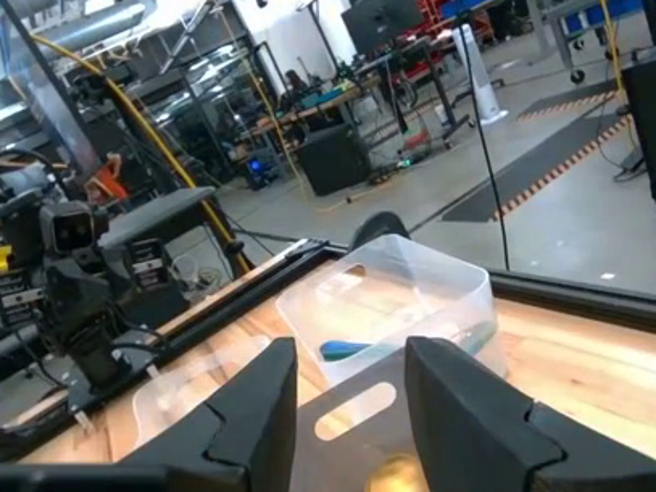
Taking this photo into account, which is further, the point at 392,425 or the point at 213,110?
the point at 213,110

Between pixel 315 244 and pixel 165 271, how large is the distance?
0.307 m

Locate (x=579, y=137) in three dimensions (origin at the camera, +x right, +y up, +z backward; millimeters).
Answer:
(1536, 658, -3270)

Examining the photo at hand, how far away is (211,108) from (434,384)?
5.221 metres

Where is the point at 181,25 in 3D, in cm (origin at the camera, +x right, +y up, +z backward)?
(-136.8, 205.0, -487.3)

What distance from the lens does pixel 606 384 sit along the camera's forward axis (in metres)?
0.348

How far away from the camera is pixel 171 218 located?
113.8 cm

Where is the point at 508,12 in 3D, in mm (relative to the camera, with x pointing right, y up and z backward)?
(1848, 2396, -5501)

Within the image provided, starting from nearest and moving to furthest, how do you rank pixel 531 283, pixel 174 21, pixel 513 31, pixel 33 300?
pixel 531 283 → pixel 33 300 → pixel 174 21 → pixel 513 31

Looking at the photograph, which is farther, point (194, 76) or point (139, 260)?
point (194, 76)

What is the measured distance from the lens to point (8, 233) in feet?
1.856

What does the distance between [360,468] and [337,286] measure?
277mm

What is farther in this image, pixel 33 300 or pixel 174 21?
pixel 174 21

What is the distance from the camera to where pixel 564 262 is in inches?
81.63

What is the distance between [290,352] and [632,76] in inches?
93.02

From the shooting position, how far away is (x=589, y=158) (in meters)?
2.919

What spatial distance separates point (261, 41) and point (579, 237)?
3764 millimetres

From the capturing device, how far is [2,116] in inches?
159.28

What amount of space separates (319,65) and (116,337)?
474.5 cm

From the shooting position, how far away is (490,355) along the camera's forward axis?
38.5 centimetres

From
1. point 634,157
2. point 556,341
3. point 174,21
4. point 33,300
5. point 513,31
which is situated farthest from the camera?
point 513,31

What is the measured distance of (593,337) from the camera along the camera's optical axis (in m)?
0.394

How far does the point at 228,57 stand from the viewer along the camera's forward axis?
4975 mm
